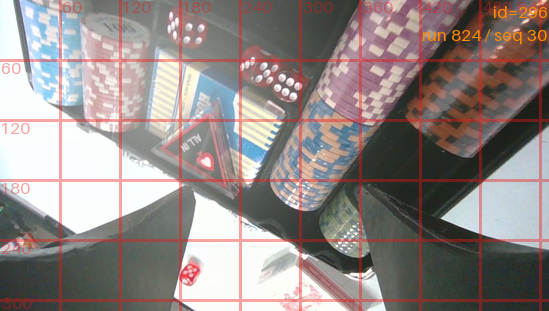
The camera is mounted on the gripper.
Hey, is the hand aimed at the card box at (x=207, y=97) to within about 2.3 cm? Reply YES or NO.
NO
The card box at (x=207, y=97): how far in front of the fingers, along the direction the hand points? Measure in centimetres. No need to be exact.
6
